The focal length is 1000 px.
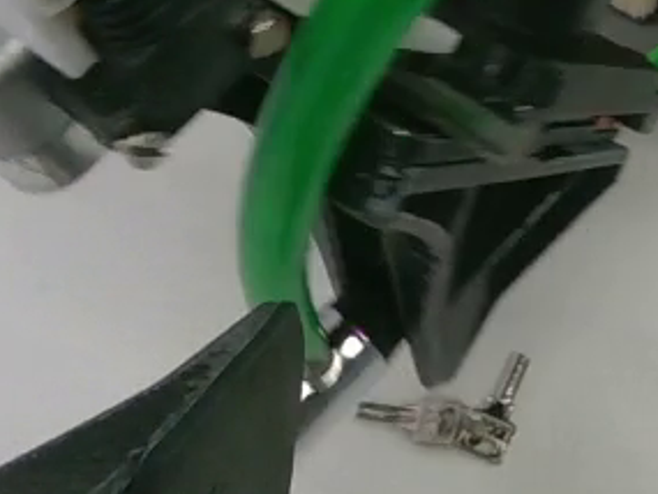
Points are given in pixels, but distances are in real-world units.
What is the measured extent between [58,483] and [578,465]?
0.902 ft

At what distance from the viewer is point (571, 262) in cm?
37.1

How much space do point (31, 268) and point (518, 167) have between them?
12.38 inches

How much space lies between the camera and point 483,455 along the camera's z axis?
1.145 ft

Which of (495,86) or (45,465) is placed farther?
(495,86)

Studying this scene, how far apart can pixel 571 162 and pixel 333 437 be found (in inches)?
7.75

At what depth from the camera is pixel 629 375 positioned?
34.4cm

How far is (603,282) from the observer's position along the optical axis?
363 mm

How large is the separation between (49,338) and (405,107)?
0.307m

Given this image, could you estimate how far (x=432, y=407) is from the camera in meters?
0.361

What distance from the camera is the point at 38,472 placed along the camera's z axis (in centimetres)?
9.4

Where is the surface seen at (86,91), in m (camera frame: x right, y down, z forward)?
(-0.027, -0.018, 0.120)

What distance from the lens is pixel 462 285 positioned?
9.11 inches

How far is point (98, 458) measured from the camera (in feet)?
0.316

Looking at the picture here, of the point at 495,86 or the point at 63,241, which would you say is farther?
the point at 63,241

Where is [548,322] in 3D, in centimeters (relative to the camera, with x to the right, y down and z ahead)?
(8.1, 2.8, 36.4)

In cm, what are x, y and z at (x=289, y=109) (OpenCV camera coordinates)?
(-0.5, -1.8, 13.0)

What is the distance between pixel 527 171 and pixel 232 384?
0.090 metres

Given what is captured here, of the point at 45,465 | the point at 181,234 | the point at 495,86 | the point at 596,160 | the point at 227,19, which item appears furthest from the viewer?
the point at 181,234

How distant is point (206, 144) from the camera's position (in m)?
0.454

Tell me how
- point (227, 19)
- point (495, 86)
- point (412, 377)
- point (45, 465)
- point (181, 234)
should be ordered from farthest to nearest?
point (181, 234) > point (412, 377) > point (495, 86) > point (227, 19) > point (45, 465)

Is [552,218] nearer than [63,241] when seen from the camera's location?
Yes

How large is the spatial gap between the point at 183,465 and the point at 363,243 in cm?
13.4
